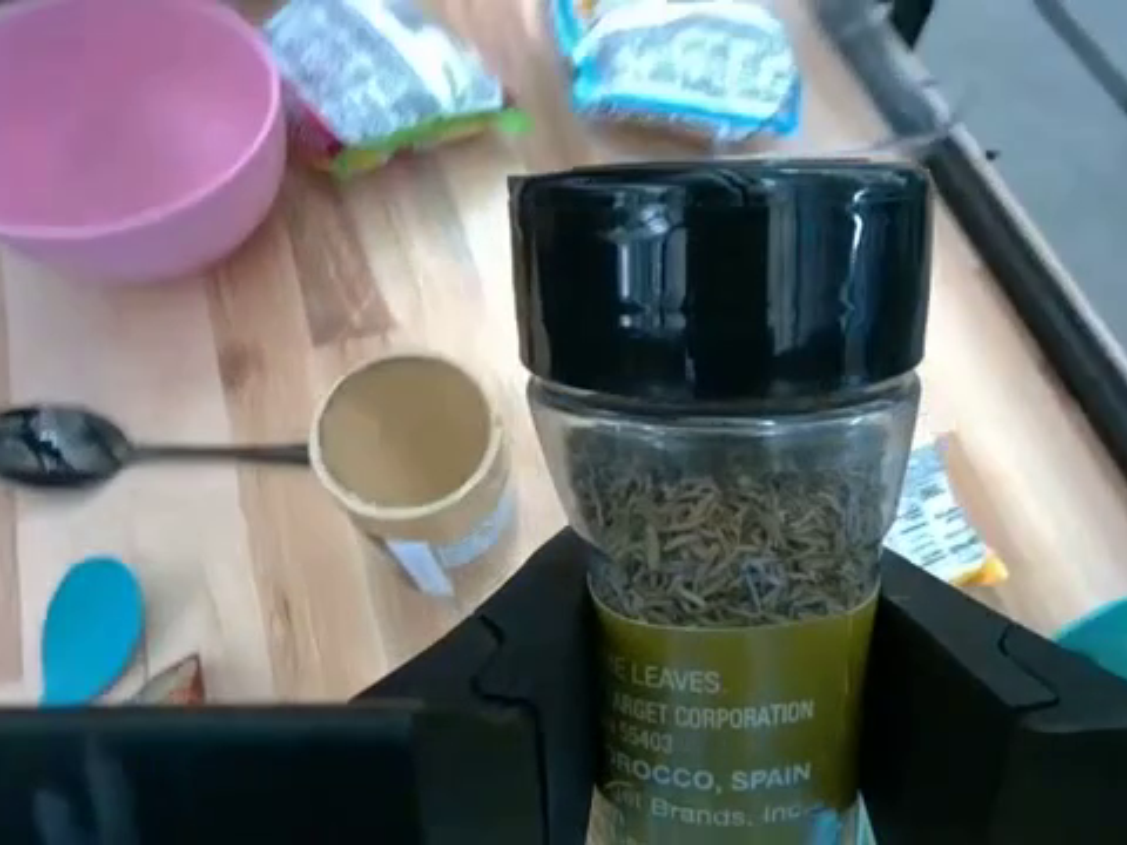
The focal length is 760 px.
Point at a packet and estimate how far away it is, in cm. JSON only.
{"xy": [682, 62], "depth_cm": 40.4}
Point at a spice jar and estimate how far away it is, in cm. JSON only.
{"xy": [724, 280], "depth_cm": 6.3}
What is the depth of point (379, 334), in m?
0.38
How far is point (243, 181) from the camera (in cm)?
33.2
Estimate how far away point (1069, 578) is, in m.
0.35
